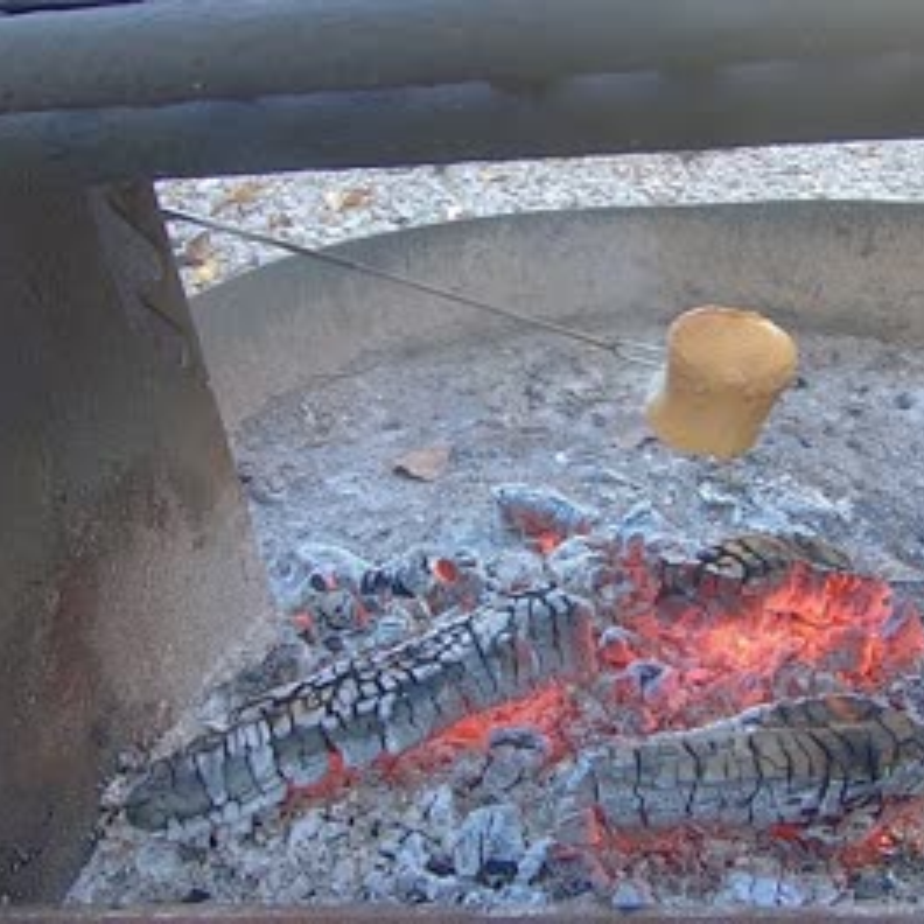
Q: Tell which is farther away: the spot at (747, 288) or the burning log located at (365, 712). Use a full sentence.
A: Given the spot at (747, 288) and the burning log located at (365, 712), the farther one from the lens is the spot at (747, 288).
Q: Let me know the depth of the spot at (687, 498). Round it. Use a full sentence.
A: Relative to the camera, the spot at (687, 498) sits at a depth of 93 cm.
Q: Can you tell how far the spot at (484, 687) is from the camera? Round it. Use a full sentence.
A: From the lens, the spot at (484, 687) is about 76 cm away.
